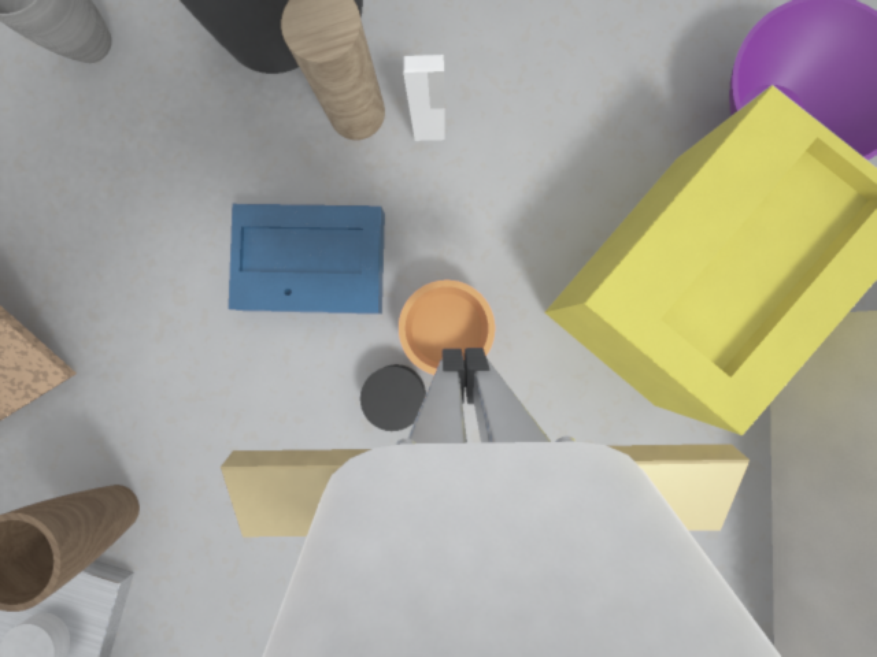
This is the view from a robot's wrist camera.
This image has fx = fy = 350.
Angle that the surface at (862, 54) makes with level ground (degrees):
52
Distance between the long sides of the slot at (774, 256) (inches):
1.5
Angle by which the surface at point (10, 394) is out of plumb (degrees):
68
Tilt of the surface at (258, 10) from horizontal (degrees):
87
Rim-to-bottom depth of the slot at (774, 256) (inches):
0.3
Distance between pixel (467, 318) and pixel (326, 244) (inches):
3.8
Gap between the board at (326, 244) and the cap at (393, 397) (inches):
1.3
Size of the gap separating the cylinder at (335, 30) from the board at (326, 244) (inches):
1.8
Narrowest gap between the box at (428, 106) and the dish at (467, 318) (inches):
3.6
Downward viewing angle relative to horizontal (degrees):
88
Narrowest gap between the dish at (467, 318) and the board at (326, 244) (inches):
0.6
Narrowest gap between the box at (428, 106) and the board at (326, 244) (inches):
2.0
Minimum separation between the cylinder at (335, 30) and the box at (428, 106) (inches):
0.8
